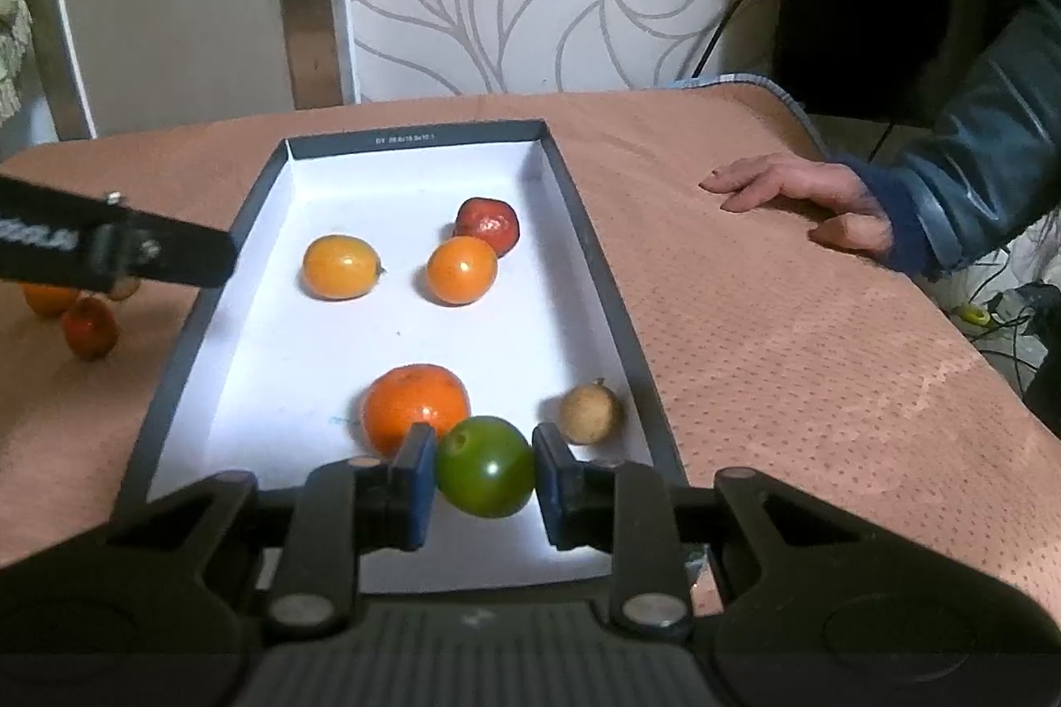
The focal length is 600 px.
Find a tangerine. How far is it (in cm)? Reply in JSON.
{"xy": [412, 404], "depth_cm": 19.8}
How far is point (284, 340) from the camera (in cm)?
27.6
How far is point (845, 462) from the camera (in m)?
0.206
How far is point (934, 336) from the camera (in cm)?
26.2
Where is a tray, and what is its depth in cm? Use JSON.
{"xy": [577, 219], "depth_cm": 29.7}
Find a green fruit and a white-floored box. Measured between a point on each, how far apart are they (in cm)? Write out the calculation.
Green fruit: at (485, 465), depth ≈ 13.1 cm
White-floored box: at (601, 311), depth ≈ 25.2 cm
Offset in the image plane ≈ 5.9 cm
Depth offset = 25.2 − 13.1 = 12.1 cm
Total distance = √(offset in the image plane² + depth offset²) = √(5.9² + 12.1²) = 13.5 cm
